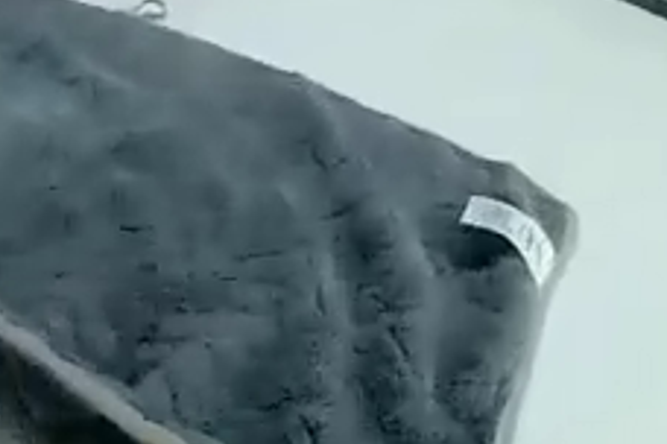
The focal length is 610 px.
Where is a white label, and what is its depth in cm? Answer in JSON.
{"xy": [510, 223], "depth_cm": 25.3}
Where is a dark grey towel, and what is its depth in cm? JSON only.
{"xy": [133, 246], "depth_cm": 20.6}
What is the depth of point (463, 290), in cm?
22.3
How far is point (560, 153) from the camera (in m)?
0.375
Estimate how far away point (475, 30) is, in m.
0.554
